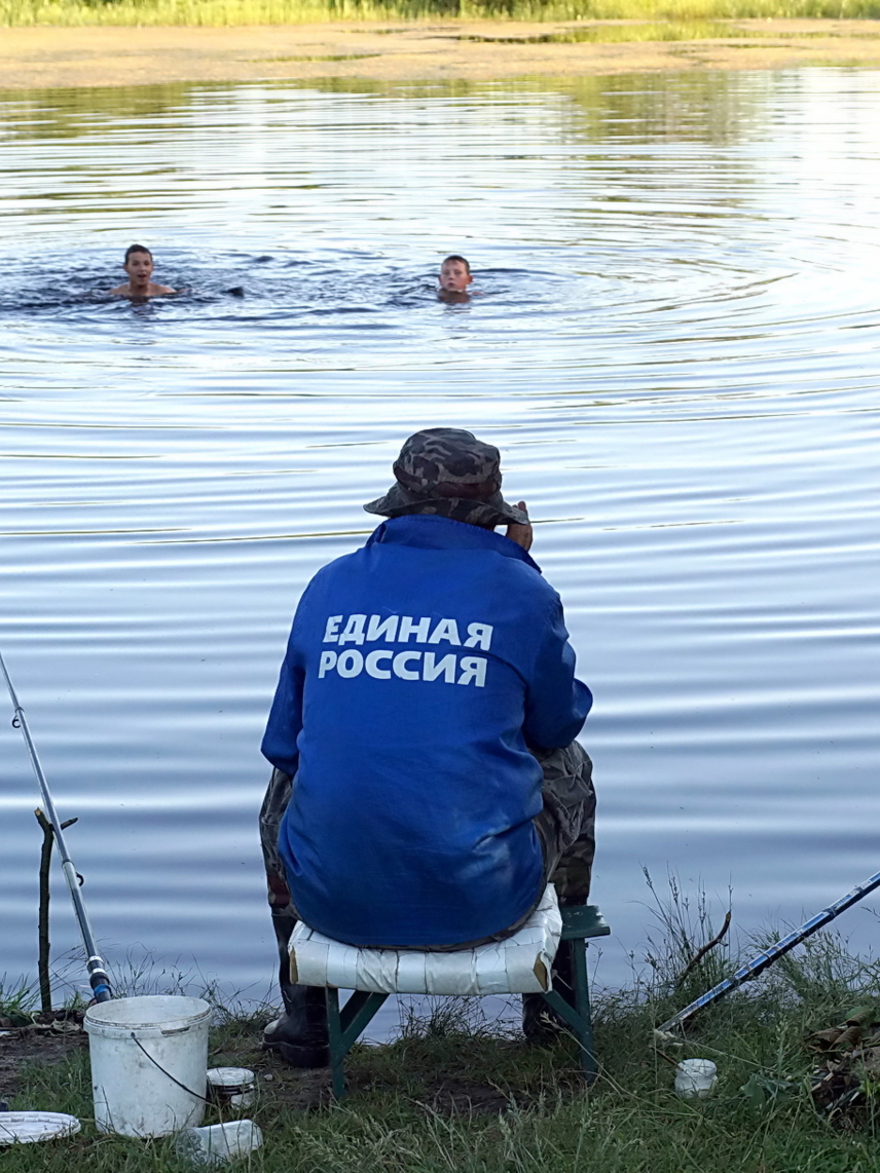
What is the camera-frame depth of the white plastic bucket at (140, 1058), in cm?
431.6
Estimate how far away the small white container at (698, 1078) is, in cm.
445.7
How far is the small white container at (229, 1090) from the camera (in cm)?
456.2
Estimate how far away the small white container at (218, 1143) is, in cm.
420.7
